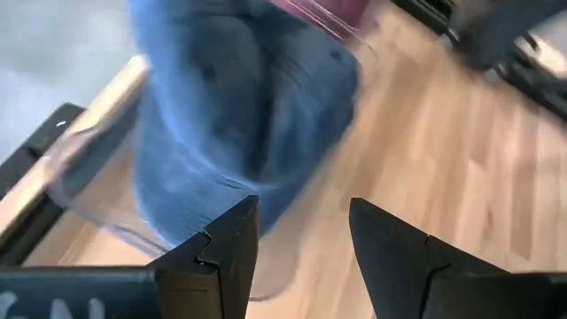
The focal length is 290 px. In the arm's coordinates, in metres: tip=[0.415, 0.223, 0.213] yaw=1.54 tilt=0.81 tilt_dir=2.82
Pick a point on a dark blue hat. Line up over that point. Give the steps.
Dark blue hat: at (239, 115)
Spot straight below the gripper: (239, 261)
Offset right in the image ~ -0.024 m
Offset up in the image ~ 0.078 m
Image right, in the arm's axes = (cos(yaw), sin(yaw)) = (cos(1.54), sin(1.54)) = (0.031, 1.000)
Image up, in the arm's axes = (-sin(yaw), cos(yaw)) = (-1.000, 0.031)
Move = offset right * image right + offset up * image up = -0.024 * (0.031, 1.000) + 0.078 * (-1.000, 0.031) = (-0.079, -0.022) m
Target = tip + move = (0.415, 0.223) + (-0.079, -0.022) = (0.336, 0.201) m
Distance to move = sqrt((-0.079)**2 + (-0.022)**2) = 0.082 m
Lined up already (within 0.02 m)? 0.082 >= 0.02, so no
